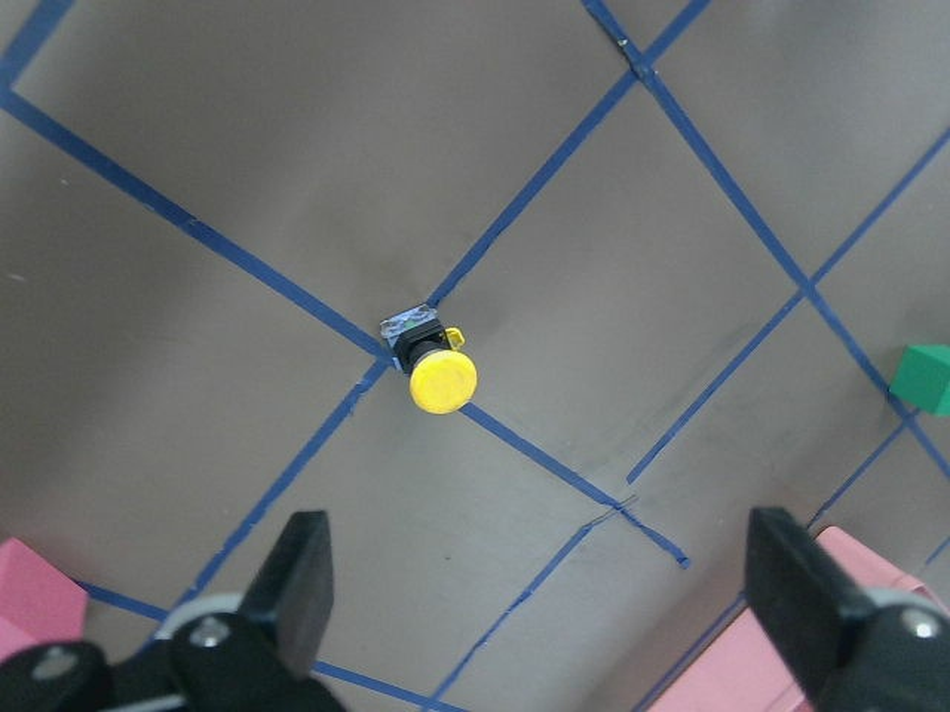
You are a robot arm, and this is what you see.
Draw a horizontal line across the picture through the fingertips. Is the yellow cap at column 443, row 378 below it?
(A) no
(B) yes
(A)
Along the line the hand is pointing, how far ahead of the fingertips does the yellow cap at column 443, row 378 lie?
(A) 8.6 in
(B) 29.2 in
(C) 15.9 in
(A)
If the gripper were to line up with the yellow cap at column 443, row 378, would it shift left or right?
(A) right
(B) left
(B)
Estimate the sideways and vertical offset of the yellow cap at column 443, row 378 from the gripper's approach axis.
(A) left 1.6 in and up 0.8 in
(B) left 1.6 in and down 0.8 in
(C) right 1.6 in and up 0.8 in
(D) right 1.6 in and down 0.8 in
(B)
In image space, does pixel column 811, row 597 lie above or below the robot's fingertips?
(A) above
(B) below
(B)
